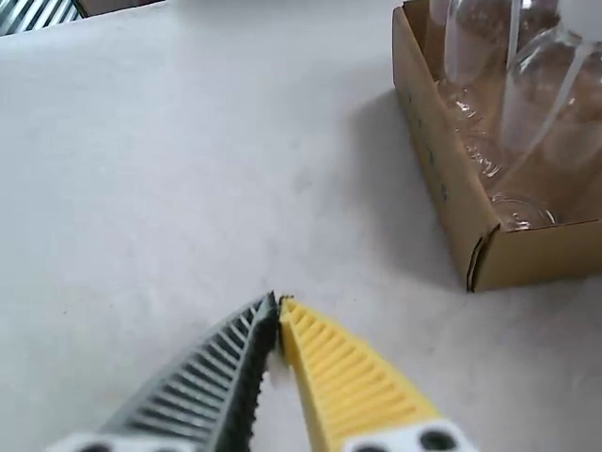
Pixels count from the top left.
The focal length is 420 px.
<question>Which is closer to where the photo was taken from, the white counter located at (189,169) or the surface at (452,52)? Reply in plain English.</question>
<answer>The surface at (452,52) is the nearer one.</answer>
<question>What depth does the camera see the surface at (467,398) at in cm? Reply in plain English.</question>
<answer>Approximately 16.9 cm.</answer>
<question>I wonder if the surface at (56,250) is further away from the camera than the surface at (540,326).</question>
<answer>Yes</answer>
<question>What distance is the surface at (470,185) from the camera at in cm? Reply in plain English.</question>
<answer>Its depth is about 16.2 cm.</answer>
<question>How far away does the surface at (196,367) sit from the point where this was shot in cm? Reply in plain English.</question>
<answer>The surface at (196,367) sits about 9.7 cm away.</answer>
<question>distance from camera to the surface at (364,120) in cm? Reply in plain English.</question>
<answer>27.0 cm.</answer>
<question>Give an estimate of the distance between the surface at (540,326) and the white counter located at (189,169). I need it in cm. Reply in plain English.</question>
<answer>Best guess: 20.7 cm.</answer>
